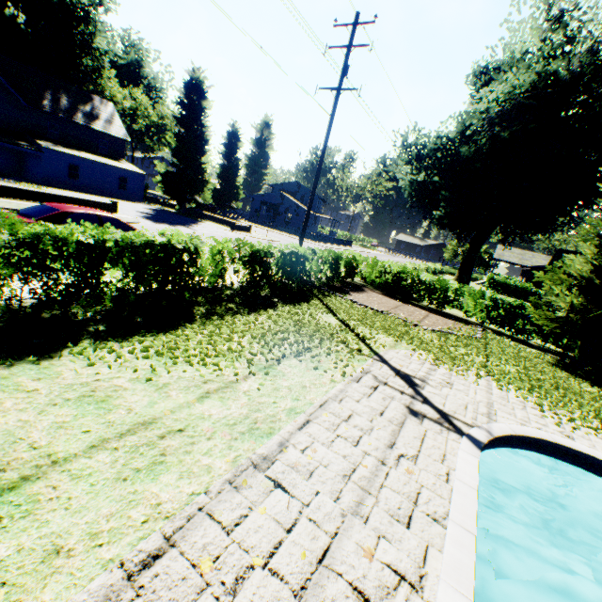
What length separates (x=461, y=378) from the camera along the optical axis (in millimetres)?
8250

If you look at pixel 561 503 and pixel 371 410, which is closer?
pixel 371 410

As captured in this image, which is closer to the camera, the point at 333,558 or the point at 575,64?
the point at 333,558

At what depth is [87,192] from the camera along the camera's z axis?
32.6m

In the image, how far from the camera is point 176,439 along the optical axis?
3.86 m

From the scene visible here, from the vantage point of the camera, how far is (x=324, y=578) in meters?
2.76

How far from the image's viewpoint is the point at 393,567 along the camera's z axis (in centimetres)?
300

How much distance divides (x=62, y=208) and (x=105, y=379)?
6973mm

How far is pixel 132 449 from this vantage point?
11.7ft

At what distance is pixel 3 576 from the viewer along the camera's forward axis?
225 cm

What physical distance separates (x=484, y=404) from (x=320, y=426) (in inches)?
181

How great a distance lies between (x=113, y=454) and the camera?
3.43 m

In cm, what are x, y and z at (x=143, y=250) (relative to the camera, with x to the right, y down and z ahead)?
(-370, -118, 707)

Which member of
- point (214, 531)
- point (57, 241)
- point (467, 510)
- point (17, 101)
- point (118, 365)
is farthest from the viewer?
point (17, 101)

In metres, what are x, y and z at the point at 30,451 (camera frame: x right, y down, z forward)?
(-2.90, 1.61, 3.23)

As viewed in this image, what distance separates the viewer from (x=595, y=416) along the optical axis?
789 cm

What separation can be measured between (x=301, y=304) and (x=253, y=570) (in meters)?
8.93

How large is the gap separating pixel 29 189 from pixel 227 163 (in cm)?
4006

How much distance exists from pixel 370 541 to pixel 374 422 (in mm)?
2186

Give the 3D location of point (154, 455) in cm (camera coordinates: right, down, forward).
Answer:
(-173, 183, 355)

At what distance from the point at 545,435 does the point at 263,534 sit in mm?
6365

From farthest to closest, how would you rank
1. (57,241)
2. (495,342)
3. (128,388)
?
(495,342), (57,241), (128,388)
